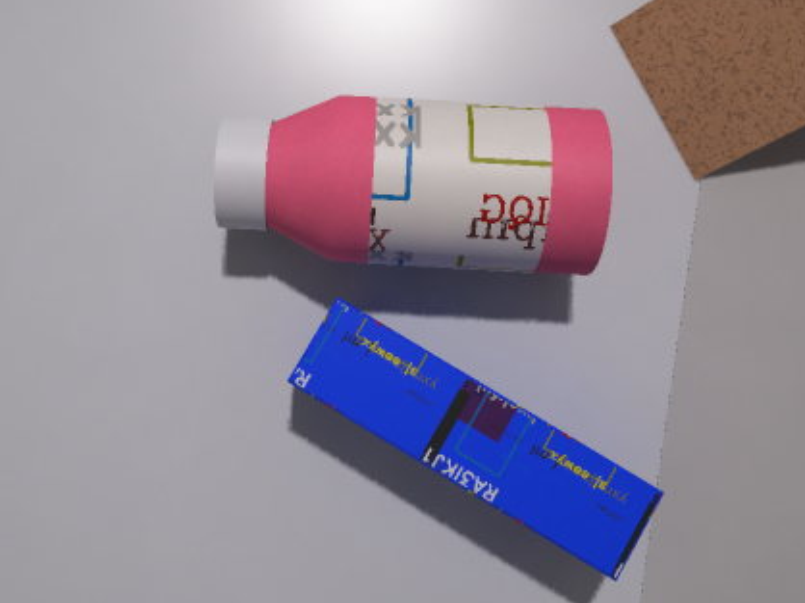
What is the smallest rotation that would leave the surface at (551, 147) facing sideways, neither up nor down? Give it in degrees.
Around 71°.
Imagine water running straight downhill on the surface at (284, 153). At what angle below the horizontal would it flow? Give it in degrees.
Around 28°.
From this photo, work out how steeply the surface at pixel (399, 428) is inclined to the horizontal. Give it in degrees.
Around 0°.
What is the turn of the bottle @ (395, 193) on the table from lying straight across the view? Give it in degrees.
Around 3°.
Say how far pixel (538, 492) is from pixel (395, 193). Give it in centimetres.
Around 8.2 centimetres.
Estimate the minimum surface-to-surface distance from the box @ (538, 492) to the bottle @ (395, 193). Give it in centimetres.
Around 1.0 centimetres.
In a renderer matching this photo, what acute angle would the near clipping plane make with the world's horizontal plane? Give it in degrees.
Around 4°.
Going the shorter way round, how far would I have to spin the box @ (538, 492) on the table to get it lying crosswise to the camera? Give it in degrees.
Around 31°.
